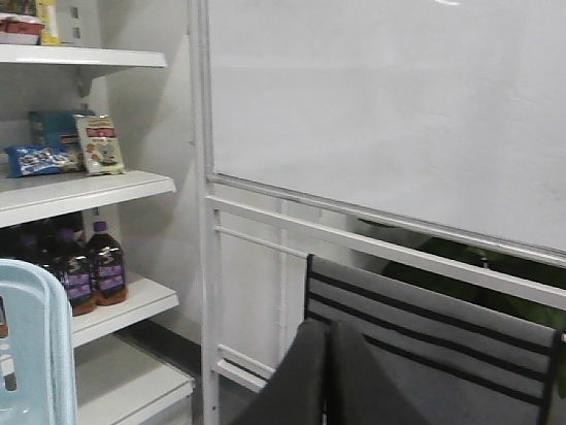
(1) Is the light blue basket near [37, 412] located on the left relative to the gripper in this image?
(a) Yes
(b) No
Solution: (a)
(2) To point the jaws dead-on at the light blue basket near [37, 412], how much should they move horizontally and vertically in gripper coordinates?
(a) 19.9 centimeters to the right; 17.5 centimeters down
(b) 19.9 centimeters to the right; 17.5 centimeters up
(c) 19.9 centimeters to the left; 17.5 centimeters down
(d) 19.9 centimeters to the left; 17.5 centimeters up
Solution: (c)
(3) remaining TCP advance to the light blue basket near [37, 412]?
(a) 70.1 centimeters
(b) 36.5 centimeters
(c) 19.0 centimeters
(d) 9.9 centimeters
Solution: (c)
